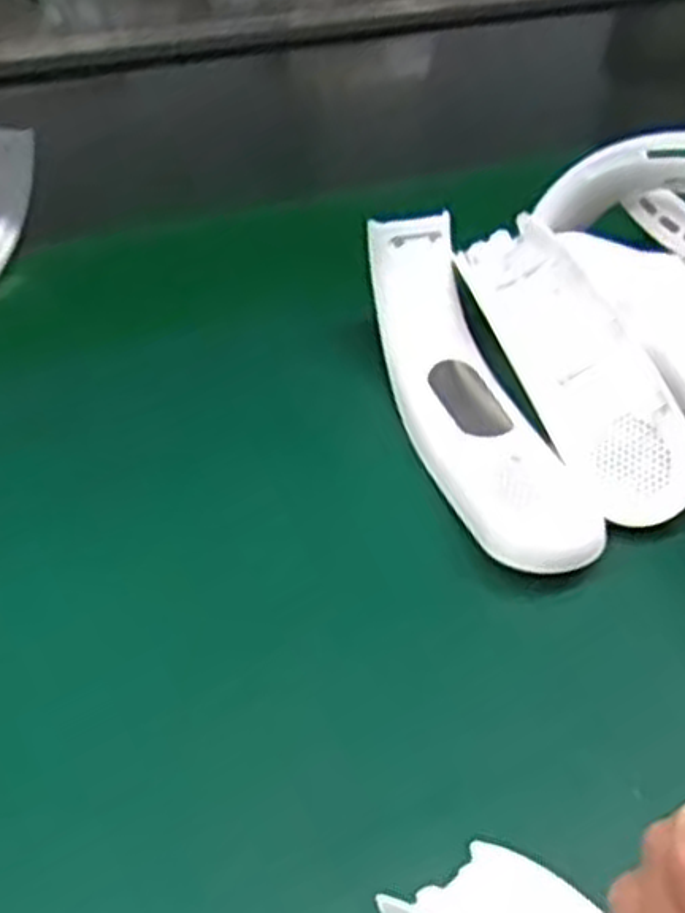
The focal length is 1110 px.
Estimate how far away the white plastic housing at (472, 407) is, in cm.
48.8
